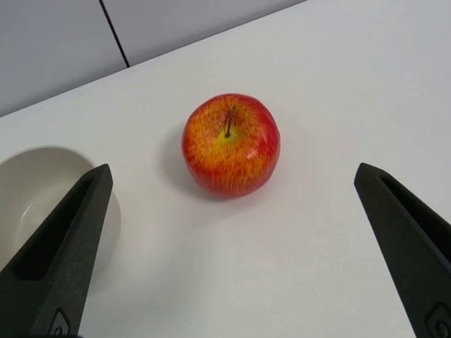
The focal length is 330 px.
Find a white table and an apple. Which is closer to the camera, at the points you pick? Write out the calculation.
White table: pixel (341, 103), depth ≈ 32.7 cm
Apple: pixel (230, 145), depth ≈ 24.2 cm
Compare the depths: 24.2 < 32.7
Closer to the camera: apple
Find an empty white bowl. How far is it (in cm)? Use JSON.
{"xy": [7, 205], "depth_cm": 27.9}
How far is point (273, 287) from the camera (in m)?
0.26
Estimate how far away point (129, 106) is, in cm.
34.7
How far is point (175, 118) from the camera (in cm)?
33.6
